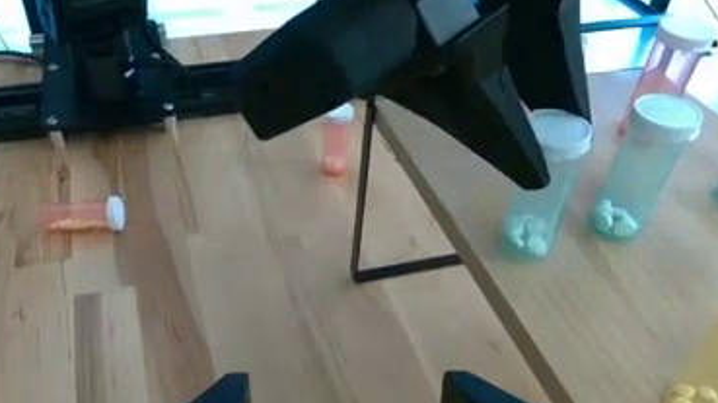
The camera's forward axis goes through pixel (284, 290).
Q1. How would the fingertips need to move, in metres along the camera axes x forward, y left, z up, to reach the pink medicine bottle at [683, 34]? Give x, y, z.
A1. (0.200, -0.182, 0.144)

